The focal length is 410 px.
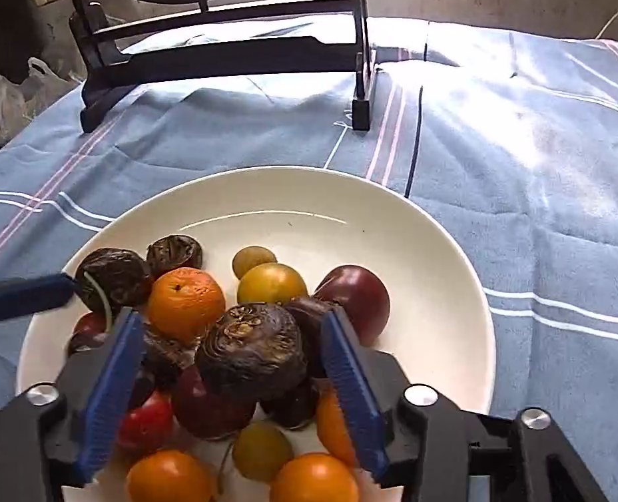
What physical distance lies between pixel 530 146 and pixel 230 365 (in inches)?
12.74

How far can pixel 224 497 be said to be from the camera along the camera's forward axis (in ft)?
0.545

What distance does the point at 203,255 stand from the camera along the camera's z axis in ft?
0.887

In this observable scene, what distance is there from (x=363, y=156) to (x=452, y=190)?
8.6cm

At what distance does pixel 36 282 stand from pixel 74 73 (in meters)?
1.213

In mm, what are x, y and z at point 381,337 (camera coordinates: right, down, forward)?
(40, 47, 218)

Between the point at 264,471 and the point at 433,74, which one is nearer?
the point at 264,471

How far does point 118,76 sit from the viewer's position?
1.516 ft

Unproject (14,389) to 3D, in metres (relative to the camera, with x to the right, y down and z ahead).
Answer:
(-0.189, 0.099, 0.210)

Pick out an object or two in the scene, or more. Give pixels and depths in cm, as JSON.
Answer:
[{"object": "wrinkled dark fruit", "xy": [252, 349], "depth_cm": 15.1}, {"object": "mandarin", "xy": [186, 302], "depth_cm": 20.8}]

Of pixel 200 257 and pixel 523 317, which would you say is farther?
pixel 200 257

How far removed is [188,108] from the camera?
16.91 inches

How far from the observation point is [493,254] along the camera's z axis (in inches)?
10.13

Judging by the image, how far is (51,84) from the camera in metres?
1.031

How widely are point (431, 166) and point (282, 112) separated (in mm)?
174

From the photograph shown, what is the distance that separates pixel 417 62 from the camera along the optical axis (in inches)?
17.78

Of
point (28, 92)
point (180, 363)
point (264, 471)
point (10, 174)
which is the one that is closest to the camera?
point (264, 471)

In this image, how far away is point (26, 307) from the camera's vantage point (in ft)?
0.481
